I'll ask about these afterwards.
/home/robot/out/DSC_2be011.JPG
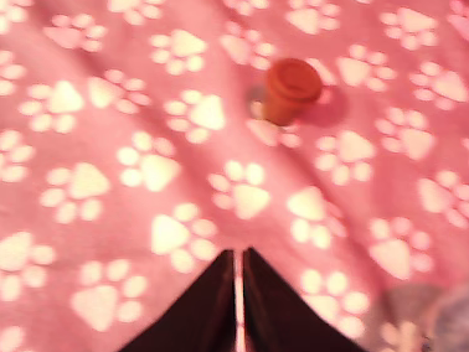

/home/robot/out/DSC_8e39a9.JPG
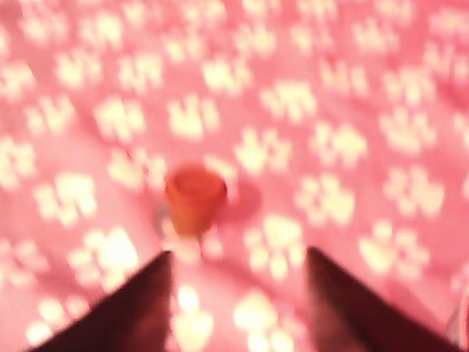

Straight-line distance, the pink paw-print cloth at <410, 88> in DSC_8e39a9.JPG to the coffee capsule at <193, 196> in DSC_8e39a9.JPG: 174 millimeters.
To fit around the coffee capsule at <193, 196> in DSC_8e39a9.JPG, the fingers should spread 30 millimeters.
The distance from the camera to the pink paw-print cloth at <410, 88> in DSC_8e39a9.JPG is 354 millimeters.
